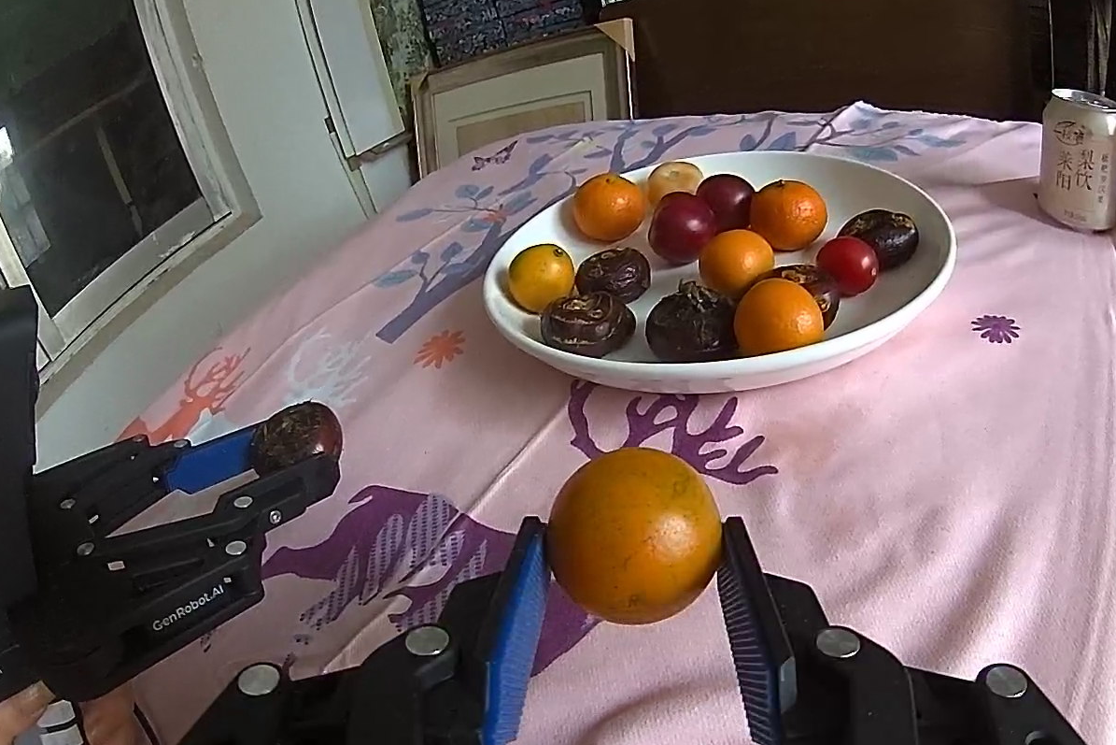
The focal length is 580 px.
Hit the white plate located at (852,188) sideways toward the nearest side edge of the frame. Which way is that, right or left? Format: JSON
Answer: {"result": "right"}
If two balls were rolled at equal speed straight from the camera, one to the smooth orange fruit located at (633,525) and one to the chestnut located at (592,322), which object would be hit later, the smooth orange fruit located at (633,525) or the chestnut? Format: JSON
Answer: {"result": "the chestnut"}
